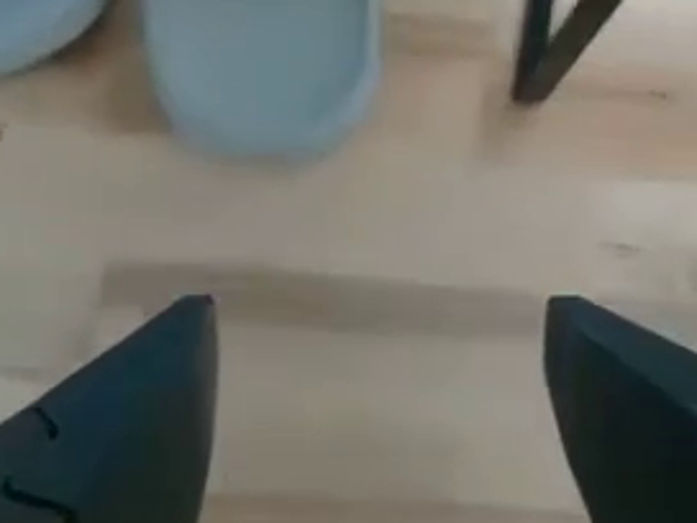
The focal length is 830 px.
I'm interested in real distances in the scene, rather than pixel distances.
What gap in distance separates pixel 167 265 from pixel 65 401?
215mm

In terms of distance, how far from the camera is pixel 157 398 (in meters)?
0.08

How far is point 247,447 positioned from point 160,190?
9.3 cm

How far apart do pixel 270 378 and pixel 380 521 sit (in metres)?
0.06

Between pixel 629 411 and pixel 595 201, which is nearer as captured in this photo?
pixel 629 411

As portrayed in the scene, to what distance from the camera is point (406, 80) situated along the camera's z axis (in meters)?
0.30

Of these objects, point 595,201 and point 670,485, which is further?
point 595,201

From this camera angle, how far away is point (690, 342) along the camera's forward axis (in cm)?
29.2

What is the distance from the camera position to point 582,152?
30.1cm

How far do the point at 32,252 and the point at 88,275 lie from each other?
0.071 ft

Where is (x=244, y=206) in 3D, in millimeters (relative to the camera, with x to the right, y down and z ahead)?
(-37, -20, 293)

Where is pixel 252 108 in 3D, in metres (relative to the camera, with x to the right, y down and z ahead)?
(-0.031, -0.050, 0.267)

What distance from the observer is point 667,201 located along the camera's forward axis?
29.9 cm

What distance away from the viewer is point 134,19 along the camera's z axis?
301mm

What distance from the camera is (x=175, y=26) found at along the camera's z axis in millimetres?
272

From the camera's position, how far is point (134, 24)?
0.30 m

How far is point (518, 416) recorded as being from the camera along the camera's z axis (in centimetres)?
28.6

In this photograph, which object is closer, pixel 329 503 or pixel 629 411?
pixel 629 411

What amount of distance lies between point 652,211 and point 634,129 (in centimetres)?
3.1

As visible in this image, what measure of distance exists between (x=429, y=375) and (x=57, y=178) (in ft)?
0.48

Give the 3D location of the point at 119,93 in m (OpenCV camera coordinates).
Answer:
(-0.083, -0.061, 0.297)
